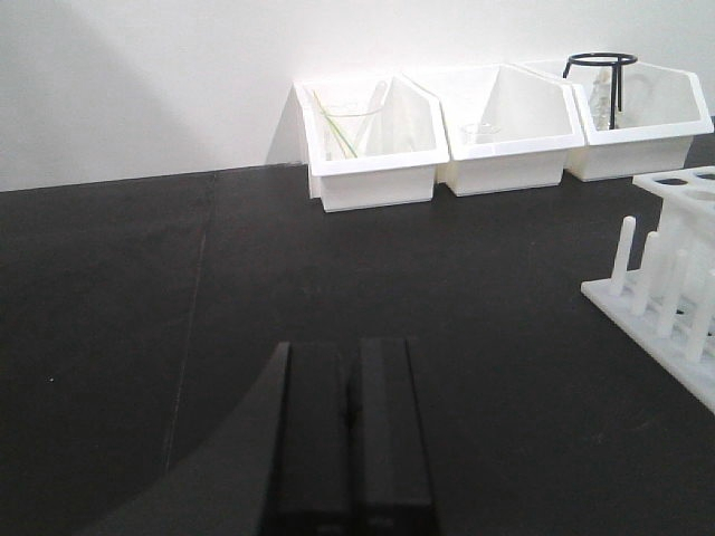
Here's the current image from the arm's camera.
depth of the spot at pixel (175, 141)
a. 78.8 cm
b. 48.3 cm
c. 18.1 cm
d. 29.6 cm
a
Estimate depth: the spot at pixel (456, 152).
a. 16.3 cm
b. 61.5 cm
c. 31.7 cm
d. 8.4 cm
b
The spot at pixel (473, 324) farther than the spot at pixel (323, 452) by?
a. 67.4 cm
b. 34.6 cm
b
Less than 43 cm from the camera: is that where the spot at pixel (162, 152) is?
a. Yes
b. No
b
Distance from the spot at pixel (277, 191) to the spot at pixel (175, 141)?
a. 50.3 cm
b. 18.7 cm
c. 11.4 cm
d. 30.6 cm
b
